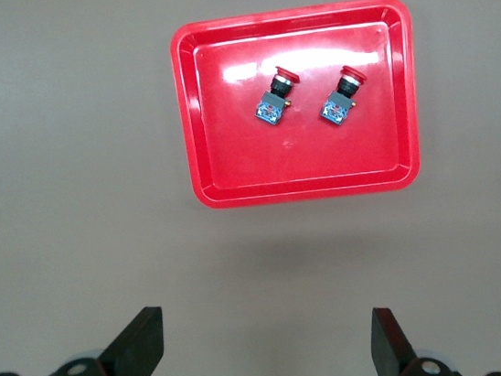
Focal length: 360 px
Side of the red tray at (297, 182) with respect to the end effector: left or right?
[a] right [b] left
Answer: a
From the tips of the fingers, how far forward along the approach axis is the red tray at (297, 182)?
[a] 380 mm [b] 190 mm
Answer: a
